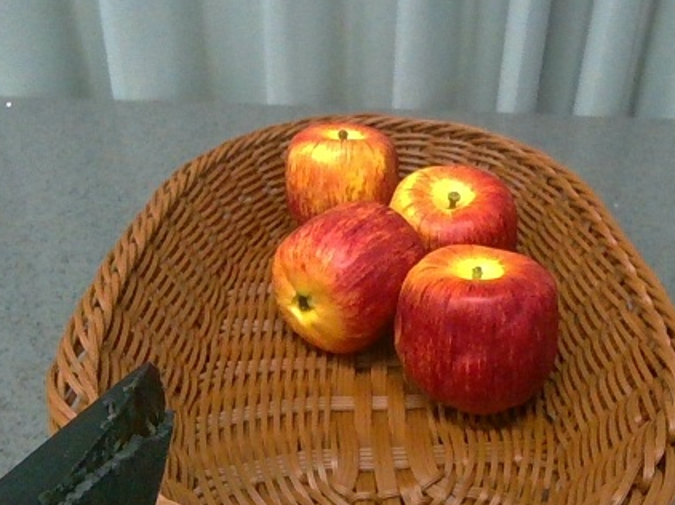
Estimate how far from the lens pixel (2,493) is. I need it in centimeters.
about 7.0 centimeters
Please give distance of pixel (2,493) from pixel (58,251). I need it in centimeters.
about 38.3 centimeters
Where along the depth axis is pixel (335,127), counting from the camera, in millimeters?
about 390 millimeters
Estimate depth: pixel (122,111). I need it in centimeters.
about 66.9 centimeters
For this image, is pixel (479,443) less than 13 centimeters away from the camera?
no
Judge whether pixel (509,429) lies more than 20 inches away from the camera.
no
